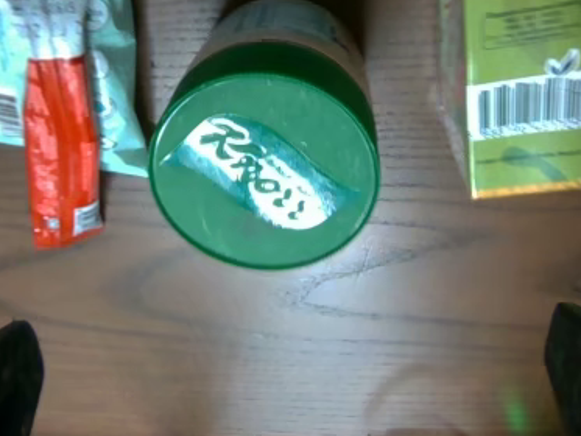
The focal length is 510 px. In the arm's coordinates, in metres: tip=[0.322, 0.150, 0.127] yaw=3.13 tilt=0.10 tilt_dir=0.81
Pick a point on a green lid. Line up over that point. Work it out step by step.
Green lid: pixel (264, 164)
Where the gripper would land: (295, 202)
Offset right in the image ≈ -0.008 m
Offset up in the image ≈ 0.012 m
Image right, in the arm's axes = (cos(yaw), sin(yaw)) = (cos(3.13), sin(3.13)) = (-1.000, 0.012)
Image up, in the arm's axes = (-sin(yaw), cos(yaw)) = (-0.012, -1.000)
Move = offset right × image right + offset up × image up = -0.008 × (-1.000, 0.012) + 0.012 × (-0.012, -1.000) = (0.008, -0.012) m
Goal = tip + move = (0.322, 0.150) + (0.008, -0.012) = (0.330, 0.138) m
Distance to move = √(0.008² + (-0.012)²) = 0.014 m
Lined up before the move (within 0.02 m)? 0.014 < 0.02, so yes
